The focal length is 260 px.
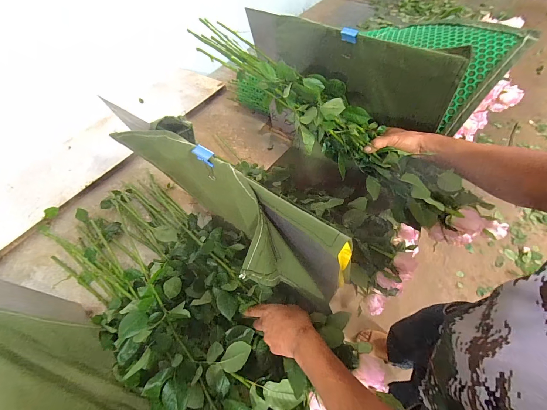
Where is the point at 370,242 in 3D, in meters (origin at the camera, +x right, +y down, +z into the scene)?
(0.229, 0.088, 0.616)

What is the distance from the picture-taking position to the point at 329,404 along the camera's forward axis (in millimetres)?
357

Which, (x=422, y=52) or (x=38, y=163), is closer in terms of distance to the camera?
(x=422, y=52)

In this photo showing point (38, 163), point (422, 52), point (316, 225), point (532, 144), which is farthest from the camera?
point (532, 144)

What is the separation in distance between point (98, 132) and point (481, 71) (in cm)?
120.8

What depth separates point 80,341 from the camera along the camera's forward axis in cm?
49.3

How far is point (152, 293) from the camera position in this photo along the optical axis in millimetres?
586

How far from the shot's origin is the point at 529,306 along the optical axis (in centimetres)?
28.3

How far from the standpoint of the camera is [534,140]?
164.4 centimetres

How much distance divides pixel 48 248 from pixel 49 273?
0.094 meters

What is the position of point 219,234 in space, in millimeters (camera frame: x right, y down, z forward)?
(-127, 70, 619)

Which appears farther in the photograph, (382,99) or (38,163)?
(38,163)

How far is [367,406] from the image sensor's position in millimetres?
338

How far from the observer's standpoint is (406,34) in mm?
665

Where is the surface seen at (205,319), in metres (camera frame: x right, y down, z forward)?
(-0.150, 0.252, 0.575)

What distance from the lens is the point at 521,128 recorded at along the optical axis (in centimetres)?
173.9

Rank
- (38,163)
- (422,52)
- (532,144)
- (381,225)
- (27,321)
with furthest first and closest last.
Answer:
(532,144), (38,163), (381,225), (422,52), (27,321)

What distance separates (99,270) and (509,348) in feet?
2.611

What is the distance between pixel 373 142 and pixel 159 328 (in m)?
0.590

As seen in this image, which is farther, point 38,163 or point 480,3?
point 480,3

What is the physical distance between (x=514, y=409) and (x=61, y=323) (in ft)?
2.166

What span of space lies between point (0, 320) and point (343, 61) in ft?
2.479

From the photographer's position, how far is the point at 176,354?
0.510 meters
